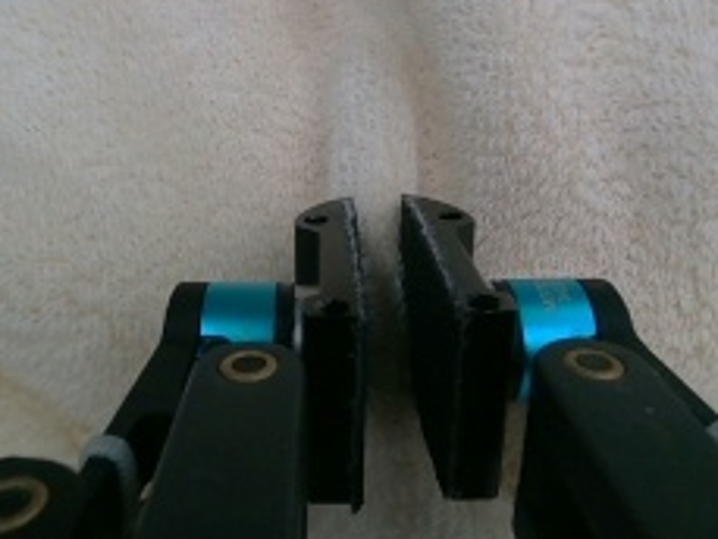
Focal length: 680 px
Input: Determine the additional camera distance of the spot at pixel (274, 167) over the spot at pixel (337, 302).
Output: 4.2 centimetres
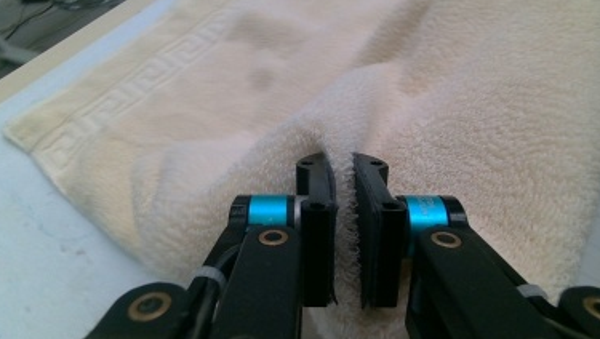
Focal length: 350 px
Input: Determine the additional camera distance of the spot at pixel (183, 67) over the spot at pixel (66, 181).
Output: 5.6 centimetres
